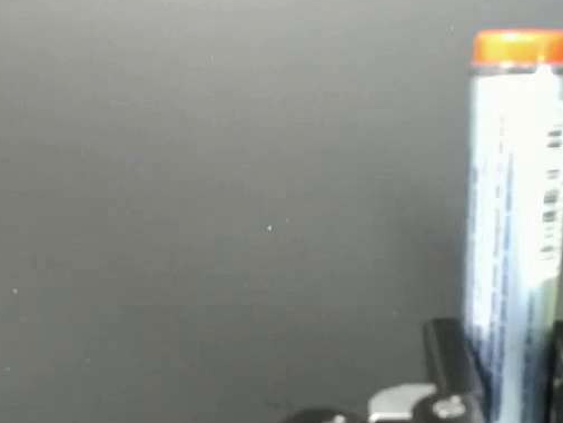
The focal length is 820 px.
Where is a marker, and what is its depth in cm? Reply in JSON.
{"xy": [519, 222], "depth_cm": 15.1}
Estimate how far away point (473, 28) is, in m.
0.308
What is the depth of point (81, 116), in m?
0.328
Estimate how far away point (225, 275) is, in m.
0.332
